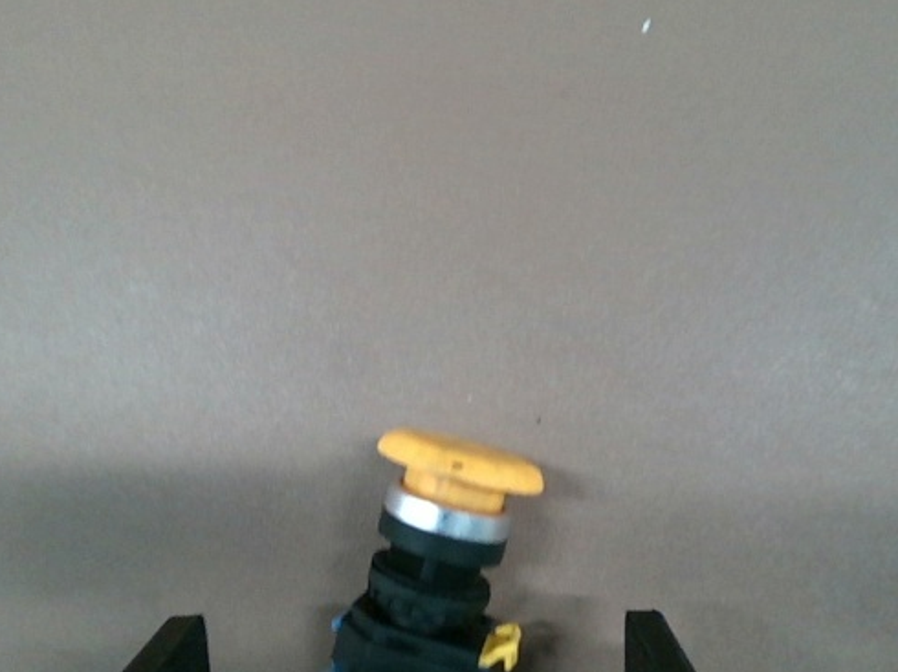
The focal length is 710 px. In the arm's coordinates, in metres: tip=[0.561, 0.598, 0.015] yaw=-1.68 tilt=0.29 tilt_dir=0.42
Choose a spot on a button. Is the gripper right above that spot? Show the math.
Button: pixel (435, 583)
Going straight down, the gripper lands at: (417, 623)
Error right in the image ≈ 0.006 m
Error up in the image ≈ 0.011 m
Image right, in the arm's axes = (cos(yaw), sin(yaw)) = (cos(-1.68), sin(-1.68)) = (-0.109, -0.994)
Image up, in the arm's axes = (-sin(yaw), cos(yaw)) = (0.994, -0.109)
Move = error right × image right + error up × image up = 0.006 × (-0.109, -0.994) + 0.011 × (0.994, -0.109) = (0.010, -0.007) m
New position = tip + move = (0.561, 0.598) + (0.010, -0.007) = (0.571, 0.591) m
Length of the move = √(0.010² + (-0.007)²) = 0.012 m
Lined up (within 0.02 m)? 0.012 < 0.02, so yes
